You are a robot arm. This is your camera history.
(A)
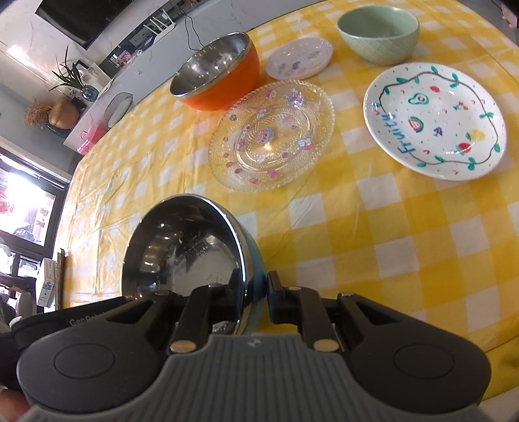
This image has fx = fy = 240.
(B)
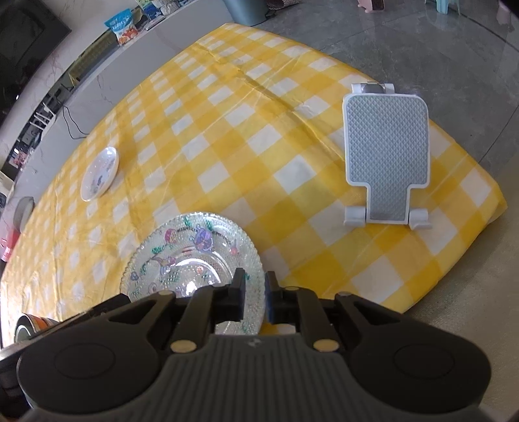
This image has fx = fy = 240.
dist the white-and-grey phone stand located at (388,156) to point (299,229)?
8.7 cm.

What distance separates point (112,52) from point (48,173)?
100.5 cm.

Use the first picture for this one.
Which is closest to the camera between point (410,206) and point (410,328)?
Point (410,328).

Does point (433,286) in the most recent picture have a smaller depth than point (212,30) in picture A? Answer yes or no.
Yes.

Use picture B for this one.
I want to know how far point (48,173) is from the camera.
132.0 cm.

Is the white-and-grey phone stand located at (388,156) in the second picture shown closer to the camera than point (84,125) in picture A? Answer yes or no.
Yes.

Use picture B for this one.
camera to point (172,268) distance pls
19.4 cm.

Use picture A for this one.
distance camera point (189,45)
129.2 cm.

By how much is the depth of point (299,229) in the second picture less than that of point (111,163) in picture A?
28.3 cm.

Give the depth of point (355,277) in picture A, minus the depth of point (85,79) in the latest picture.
-101.4 cm.

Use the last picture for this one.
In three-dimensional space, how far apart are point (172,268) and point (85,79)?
180.6 cm.

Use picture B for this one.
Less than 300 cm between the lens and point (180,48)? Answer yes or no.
Yes.

